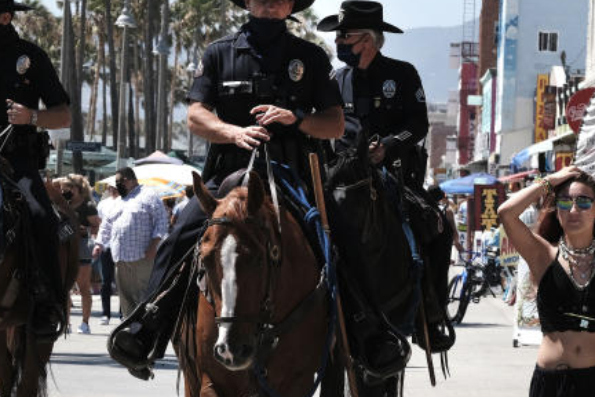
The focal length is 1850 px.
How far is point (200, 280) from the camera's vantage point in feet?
24.8

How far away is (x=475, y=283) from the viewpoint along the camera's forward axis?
118 feet

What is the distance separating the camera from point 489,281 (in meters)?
38.8

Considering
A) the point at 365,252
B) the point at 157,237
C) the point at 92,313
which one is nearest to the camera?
the point at 365,252

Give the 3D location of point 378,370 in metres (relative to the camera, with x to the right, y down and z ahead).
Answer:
(0.37, 0.79, 8.50)

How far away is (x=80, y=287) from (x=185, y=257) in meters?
16.7

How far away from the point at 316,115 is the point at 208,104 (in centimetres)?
50

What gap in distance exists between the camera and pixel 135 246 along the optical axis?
78.6 ft

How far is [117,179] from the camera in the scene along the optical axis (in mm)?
24733

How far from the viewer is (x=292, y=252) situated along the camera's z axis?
25.2 feet

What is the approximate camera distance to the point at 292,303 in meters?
7.66

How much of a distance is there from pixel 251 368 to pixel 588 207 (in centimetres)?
158

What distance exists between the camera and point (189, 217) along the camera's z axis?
813cm

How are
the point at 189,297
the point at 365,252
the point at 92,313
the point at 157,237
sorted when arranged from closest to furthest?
1. the point at 189,297
2. the point at 365,252
3. the point at 157,237
4. the point at 92,313

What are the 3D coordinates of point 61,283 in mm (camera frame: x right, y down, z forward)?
(-1391, 499, 10870)

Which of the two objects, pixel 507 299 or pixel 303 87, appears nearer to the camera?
pixel 303 87

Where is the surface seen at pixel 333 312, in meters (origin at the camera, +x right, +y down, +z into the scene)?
(0.16, 0.49, 7.96)

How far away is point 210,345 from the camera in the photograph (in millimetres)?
7522

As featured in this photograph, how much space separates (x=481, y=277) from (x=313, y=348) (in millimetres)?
29847

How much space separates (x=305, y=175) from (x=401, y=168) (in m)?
2.30

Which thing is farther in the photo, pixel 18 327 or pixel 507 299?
pixel 507 299

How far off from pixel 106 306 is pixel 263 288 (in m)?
19.9
